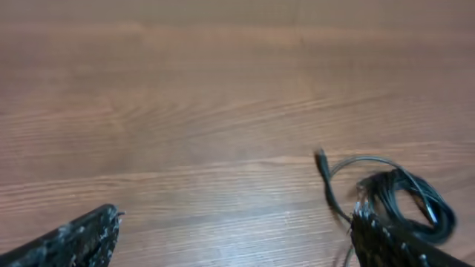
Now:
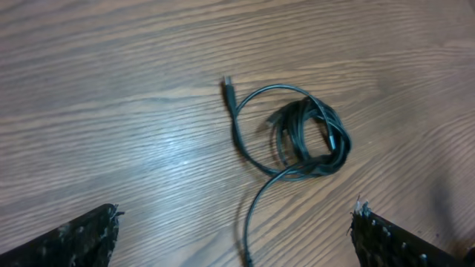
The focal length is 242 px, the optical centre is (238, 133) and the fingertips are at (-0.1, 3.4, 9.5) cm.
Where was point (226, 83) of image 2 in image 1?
[320, 154]
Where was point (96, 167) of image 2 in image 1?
[223, 205]
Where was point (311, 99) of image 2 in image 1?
[400, 171]
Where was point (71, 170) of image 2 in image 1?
[207, 205]
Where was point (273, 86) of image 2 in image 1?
[363, 158]
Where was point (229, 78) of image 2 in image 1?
[322, 150]
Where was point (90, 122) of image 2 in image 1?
[222, 175]
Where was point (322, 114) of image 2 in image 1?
[415, 185]
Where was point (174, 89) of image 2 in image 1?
[279, 157]
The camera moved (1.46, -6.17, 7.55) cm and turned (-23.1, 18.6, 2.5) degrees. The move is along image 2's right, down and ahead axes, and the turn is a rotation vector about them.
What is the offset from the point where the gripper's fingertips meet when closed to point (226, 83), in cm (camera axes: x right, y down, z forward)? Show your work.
In image 1: (320, 154)
Lens distortion: small
Without the rotation = (320, 154) rotated by (23.1, -18.6, -2.5) degrees = (238, 53)
Disparity in y = 53 - 83 = -30 px
Pixels from centre = 53 - 133 = -80 px
Depth = (focal length * move down - pixels from centre * move ahead) / disparity = (242 * (-6.17) - (-80) * 7.55) / (-30) = (-1493.14 - (-604)) / (-30) = -889.14 / (-30) = 29.6 cm
Right of the camera = (x - centre x) * depth / focal length = (226 - 238) * 29.6 / 242 = -1.5 cm
Down from the camera = (y - centre y) * depth / focal length = (83 - 133) * 29.6 / 242 = -6.1 cm
From the fingertips = (right, down, depth) - fingertips = (-1.5, -6.1, 29.6) - (-0.1, 3.4, 9.5) = (-1.4, -9.5, 20.1) cm
Is that point where the fingertips would close? no
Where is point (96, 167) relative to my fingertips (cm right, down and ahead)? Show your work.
In image 1: (223, 205)
Lens distortion: small
Without the rotation = (223, 205) rotated by (23.1, -18.6, -2.5) degrees = (142, 108)
Disparity in y = 108 - 167 = -59 px
Pixels from centre = 108 - 133 = -25 px
Depth = (focal length * move down - pixels from centre * move ahead) / disparity = (242 * (-6.17) - (-25) * 7.55) / (-59) = (-1493.14 - (-188.75)) / (-59) = -1304.39 / (-59) = 22.1 cm
Right of the camera = (x - centre x) * depth / focal length = (96 - 238) * 22.1 / 242 = -13.0 cm
Down from the camera = (y - centre y) * depth / focal length = (167 - 133) * 22.1 / 242 = 3.1 cm
From the fingertips = (right, down, depth) - fingertips = (-13.0, 3.1, 22.1) - (-0.1, 3.4, 9.5) = (-12.9, -0.3, 12.6) cm
Is that point where the fingertips would close? no
